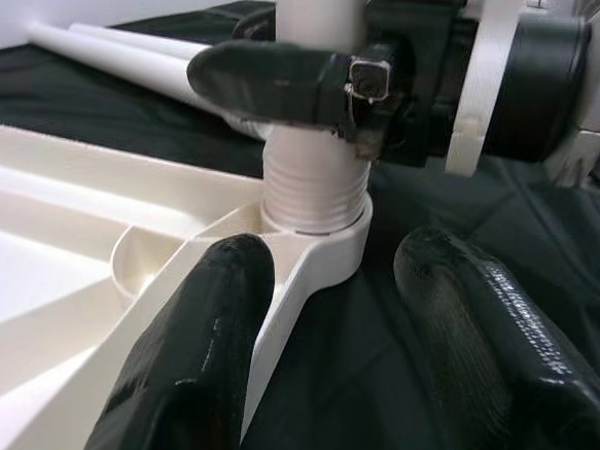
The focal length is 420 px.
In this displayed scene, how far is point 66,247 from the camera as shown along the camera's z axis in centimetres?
21.6

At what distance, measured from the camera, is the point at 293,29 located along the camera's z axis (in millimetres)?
145

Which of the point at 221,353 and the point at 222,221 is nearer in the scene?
the point at 221,353

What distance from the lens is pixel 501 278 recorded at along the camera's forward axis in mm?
69

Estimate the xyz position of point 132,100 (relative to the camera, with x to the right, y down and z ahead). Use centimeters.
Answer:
(-14.7, -10.9, 36.4)

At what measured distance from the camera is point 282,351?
0.170 m

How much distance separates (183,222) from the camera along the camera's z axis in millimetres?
221

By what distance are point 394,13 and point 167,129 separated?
0.242m

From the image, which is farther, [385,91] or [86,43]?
[86,43]

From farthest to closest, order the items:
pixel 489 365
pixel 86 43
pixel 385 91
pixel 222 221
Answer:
1. pixel 86 43
2. pixel 222 221
3. pixel 385 91
4. pixel 489 365

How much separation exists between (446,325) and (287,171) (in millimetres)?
111

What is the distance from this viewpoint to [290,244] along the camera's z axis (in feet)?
0.607

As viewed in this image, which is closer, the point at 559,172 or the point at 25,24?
the point at 559,172

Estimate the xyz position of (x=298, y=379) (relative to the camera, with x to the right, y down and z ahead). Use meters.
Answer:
(0.000, 0.059, 0.161)

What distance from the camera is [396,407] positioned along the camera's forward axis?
15.3 centimetres

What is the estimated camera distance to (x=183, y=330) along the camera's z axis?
0.063 m

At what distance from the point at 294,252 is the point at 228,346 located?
12.1 centimetres

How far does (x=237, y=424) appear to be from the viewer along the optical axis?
2.67 inches

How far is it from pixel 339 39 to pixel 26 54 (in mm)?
457

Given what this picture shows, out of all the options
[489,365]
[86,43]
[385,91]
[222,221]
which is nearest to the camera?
[489,365]

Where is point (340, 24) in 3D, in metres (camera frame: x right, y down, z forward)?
(0.013, -0.067, 0.139)

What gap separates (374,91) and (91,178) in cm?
18.7

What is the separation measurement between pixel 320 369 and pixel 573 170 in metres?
0.112
